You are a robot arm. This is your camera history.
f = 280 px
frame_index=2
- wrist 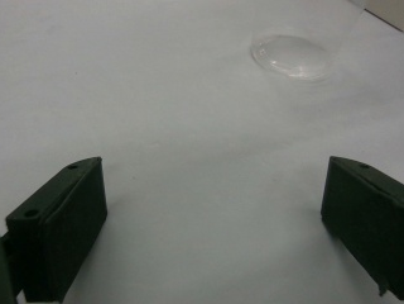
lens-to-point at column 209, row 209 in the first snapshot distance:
0.103 metres
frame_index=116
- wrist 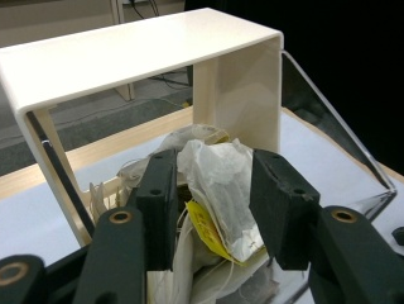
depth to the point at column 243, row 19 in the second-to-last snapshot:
0.199 metres
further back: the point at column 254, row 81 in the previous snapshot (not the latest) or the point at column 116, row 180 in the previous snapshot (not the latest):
the point at column 254, row 81 in the previous snapshot (not the latest)
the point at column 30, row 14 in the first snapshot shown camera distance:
0.191 metres
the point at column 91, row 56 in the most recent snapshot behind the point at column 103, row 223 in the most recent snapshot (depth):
0.057 metres
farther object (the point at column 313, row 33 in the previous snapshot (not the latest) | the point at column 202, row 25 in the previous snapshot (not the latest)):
the point at column 202, row 25 in the previous snapshot (not the latest)
